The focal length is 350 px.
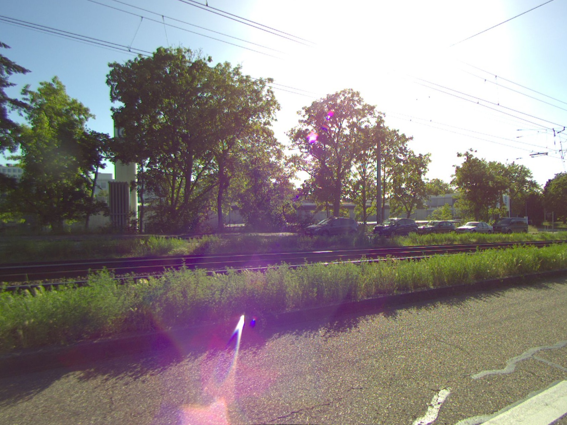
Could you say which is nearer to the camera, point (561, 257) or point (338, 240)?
point (561, 257)

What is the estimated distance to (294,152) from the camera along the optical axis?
3436cm

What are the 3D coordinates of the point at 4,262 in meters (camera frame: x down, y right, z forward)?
(1.21, -6.95, 8.78)

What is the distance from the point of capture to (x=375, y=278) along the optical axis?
6.21m

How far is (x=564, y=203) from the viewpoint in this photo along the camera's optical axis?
74936mm

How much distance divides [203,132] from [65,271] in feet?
53.8

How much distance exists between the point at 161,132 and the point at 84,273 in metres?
19.4

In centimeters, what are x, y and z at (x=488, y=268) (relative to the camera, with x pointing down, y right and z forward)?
(123, 469, 793)

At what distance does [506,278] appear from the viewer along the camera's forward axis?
26.2 ft

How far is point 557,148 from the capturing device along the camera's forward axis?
899 inches

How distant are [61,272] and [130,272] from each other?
1825 mm

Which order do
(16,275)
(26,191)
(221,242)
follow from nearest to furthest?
(16,275) → (221,242) → (26,191)

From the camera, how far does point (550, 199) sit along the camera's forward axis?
77632mm

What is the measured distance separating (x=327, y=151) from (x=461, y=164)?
23.9 metres

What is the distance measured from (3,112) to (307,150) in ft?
86.5

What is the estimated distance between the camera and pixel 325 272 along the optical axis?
5791 millimetres

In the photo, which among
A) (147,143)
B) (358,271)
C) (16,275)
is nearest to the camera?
(358,271)

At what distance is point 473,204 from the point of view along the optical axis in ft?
148

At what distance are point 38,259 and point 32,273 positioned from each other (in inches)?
92.3

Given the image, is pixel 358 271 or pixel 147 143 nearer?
pixel 358 271

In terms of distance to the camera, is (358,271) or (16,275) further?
(16,275)

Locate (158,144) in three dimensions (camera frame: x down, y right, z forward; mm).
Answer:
(-4856, -9240, 26026)

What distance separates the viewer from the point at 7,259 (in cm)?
939
